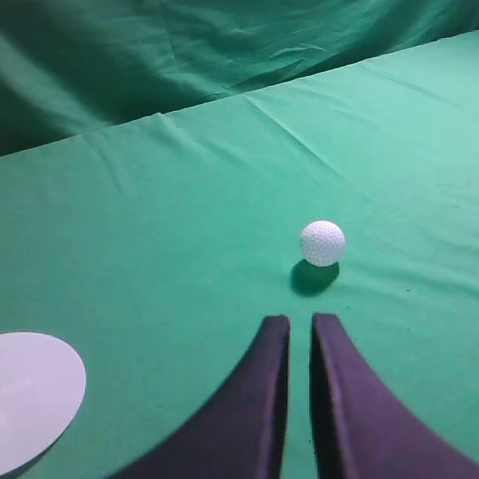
- The white round plate at (x=30, y=378) and the small white dimpled ball at (x=323, y=241): distance?
[A] 14.2 cm
[B] 8.4 cm
[C] 5.0 cm
[D] 23.8 cm
- [D] 23.8 cm
- width of the small white dimpled ball at (x=323, y=241)?
[A] 6.0 cm
[B] 3.7 cm
[C] 1.4 cm
[D] 2.3 cm
- [B] 3.7 cm
